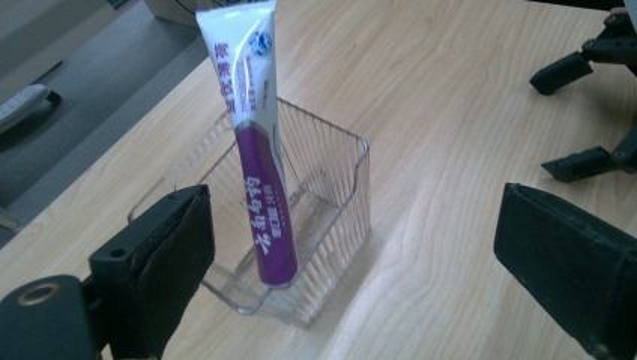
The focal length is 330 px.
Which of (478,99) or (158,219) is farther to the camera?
(478,99)

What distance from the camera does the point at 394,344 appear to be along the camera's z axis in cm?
21.9

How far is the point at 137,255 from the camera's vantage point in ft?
0.199

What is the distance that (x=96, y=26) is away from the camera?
114.5cm

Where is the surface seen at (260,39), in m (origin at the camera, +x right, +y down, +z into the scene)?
(-0.031, -0.076, 0.175)

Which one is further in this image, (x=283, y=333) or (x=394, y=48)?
(x=394, y=48)

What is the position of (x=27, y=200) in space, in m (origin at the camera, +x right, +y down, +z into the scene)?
(-1.113, 0.077, 1.236)

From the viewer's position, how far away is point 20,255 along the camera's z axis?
322 mm

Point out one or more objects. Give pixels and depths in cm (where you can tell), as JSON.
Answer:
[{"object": "purple-and-white tube", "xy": [259, 150], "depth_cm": 18.8}, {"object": "clear ribbed holder", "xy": [331, 225]}]

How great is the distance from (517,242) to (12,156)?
1.896m

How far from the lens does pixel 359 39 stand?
0.396m

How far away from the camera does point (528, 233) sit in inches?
3.16

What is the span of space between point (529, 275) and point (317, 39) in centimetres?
39.1

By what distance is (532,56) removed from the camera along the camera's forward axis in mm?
329

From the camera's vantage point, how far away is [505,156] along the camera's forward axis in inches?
10.88

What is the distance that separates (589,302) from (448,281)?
17.9 centimetres

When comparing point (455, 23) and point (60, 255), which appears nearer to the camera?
point (60, 255)

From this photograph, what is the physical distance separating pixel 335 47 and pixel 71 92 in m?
1.710
